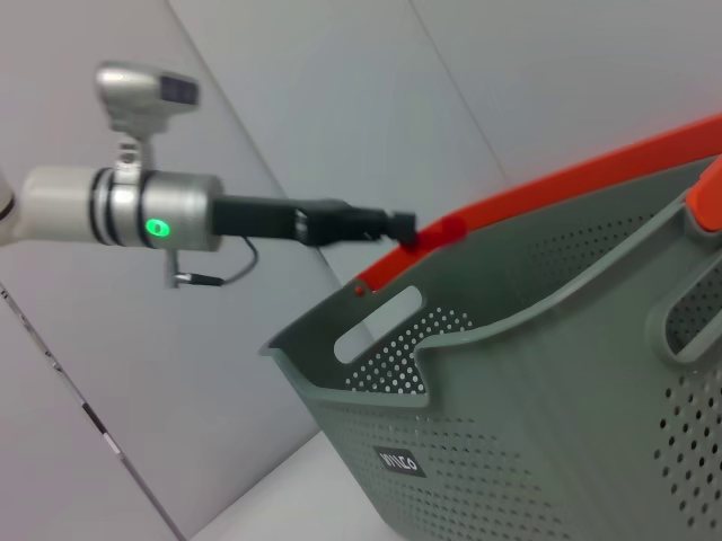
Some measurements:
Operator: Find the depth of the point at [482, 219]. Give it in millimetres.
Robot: 655 millimetres
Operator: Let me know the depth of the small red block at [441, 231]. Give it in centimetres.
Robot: 67.9 centimetres
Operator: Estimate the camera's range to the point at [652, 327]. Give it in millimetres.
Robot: 311 millimetres
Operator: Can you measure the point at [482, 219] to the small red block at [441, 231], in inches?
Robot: 1.8 inches
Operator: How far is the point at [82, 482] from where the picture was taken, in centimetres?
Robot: 83.2 centimetres
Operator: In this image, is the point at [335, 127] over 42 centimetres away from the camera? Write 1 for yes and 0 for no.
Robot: 1
